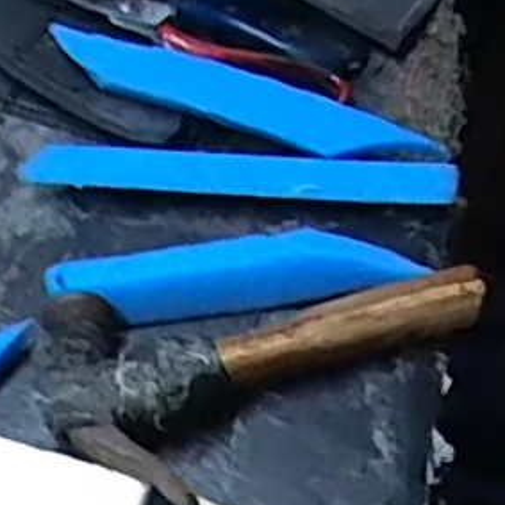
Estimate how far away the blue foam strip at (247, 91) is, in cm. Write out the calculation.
Edges: (50, 35), (442, 158)
Real size ≈ 19.7 cm
Size in the image = √((442 - 50)² + (158 - 35)²) = 411 px
Focal length ≈ 990 px
Distance = focal length × real size / size in the image = 990 × 19.7 / 411 = 47.5 cm
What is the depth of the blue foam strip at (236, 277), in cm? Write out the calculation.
Edges: (53, 297), (390, 250)
Real size ≈ 15.0 cm
Size in the image = √((390 - 53)² + (297 - 250)²) = 340 px
Distance = focal length × real size / size in the image = 990 × 15.0 / 340 = 43.7 cm
